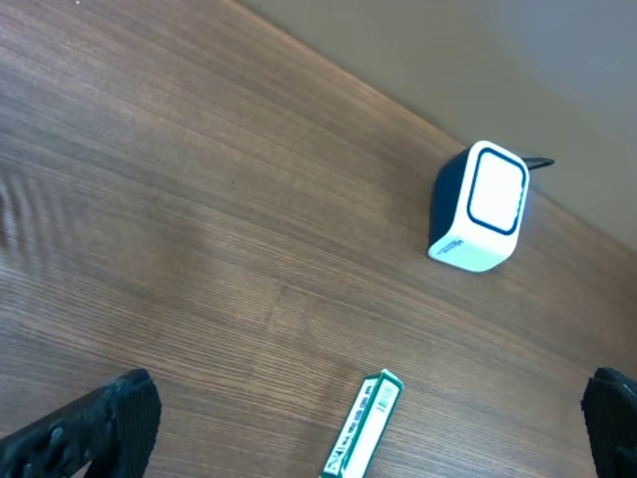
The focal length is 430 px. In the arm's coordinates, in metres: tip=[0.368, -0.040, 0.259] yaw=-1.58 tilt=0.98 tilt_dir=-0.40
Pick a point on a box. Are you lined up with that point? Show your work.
Box: pixel (380, 392)
Going straight down, the gripper lands at: (184, 417)
Offset right in the picture ≈ 0.148 m
Offset up in the picture ≈ 0.023 m
Picture right, in the arm's axes = (cos(yaw), sin(yaw)) = (cos(-1.58), sin(-1.58)) = (-0.009, -1.000)
Picture up, in the arm's axes = (-sin(yaw), cos(yaw)) = (1.000, -0.009)
Move = offset right * picture right + offset up * picture up = 0.148 * (-0.009, -1.000) + 0.023 * (1.000, -0.009) = (0.022, -0.148) m
New position = tip + move = (0.368, -0.040) + (0.022, -0.148) = (0.390, -0.188) m
Distance to move = sqrt(0.022^2 + (-0.148)^2) = 0.150 m
Lined up (within 0.02 m)? 0.150 >= 0.02, so no
